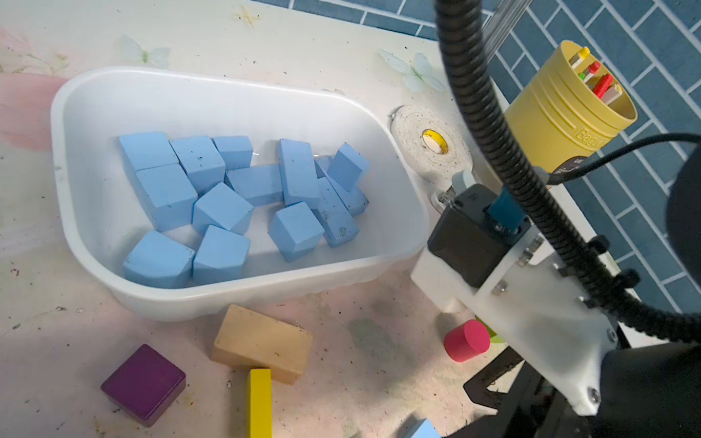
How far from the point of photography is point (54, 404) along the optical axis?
18.8 cm

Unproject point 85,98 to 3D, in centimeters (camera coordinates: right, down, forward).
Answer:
(-16.3, -6.7, 23.7)

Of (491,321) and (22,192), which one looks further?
(22,192)

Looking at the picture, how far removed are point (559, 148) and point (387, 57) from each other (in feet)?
0.93

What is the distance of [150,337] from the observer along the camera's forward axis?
0.22 m

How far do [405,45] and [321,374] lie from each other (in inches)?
20.54

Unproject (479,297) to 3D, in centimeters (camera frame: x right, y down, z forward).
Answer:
(5.2, 3.0, 13.1)

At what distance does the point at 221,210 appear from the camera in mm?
265

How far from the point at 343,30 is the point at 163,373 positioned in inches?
19.35

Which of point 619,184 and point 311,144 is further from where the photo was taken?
point 619,184

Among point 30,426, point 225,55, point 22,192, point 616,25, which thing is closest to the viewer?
point 30,426

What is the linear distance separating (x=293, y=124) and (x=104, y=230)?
16.4cm

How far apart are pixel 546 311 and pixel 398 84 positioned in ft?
1.47

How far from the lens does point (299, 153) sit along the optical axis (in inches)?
12.99

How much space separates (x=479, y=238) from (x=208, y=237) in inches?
7.25

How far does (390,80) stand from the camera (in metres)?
0.52

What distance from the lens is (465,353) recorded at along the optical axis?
28.9 centimetres

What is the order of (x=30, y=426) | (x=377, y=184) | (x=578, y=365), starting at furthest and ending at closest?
1. (x=377, y=184)
2. (x=30, y=426)
3. (x=578, y=365)

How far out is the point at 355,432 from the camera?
235 mm

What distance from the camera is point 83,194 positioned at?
222 millimetres

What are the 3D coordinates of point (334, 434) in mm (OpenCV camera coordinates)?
(-11, 145, 230)

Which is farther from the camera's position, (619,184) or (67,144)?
(619,184)

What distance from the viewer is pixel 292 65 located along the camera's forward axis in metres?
0.45
